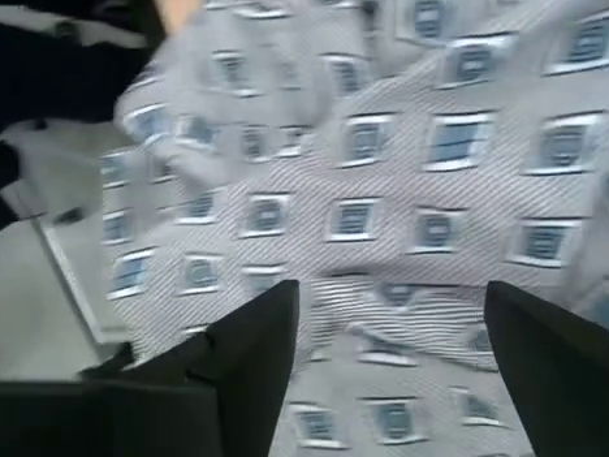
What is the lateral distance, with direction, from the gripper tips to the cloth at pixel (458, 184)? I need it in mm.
20 to the right

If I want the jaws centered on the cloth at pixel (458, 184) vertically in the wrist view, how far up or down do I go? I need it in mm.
24 up

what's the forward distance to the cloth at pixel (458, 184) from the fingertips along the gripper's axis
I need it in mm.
23

